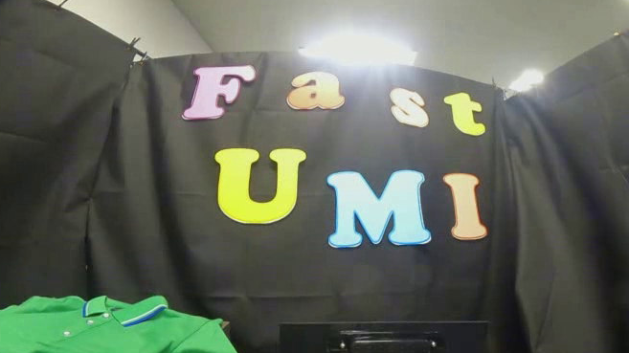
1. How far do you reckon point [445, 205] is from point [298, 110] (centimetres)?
about 72 cm
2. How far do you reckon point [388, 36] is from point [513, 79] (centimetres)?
about 137 cm
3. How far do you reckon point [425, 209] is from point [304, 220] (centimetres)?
about 45 cm
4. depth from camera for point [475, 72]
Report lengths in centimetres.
about 274 cm
